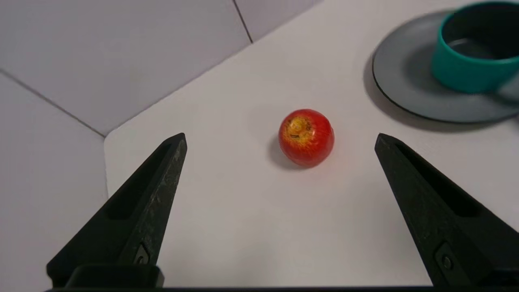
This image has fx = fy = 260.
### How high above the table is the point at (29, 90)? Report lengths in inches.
around 6.5 inches

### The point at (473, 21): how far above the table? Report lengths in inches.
around 1.7 inches

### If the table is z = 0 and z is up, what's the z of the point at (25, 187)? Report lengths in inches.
around 5.6 inches

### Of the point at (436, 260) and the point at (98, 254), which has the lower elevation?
the point at (436, 260)

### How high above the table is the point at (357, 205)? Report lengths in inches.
around 0.0 inches

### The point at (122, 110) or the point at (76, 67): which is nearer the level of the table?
the point at (122, 110)

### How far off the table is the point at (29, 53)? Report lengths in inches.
around 8.3 inches

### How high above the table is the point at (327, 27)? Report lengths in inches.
around 0.0 inches

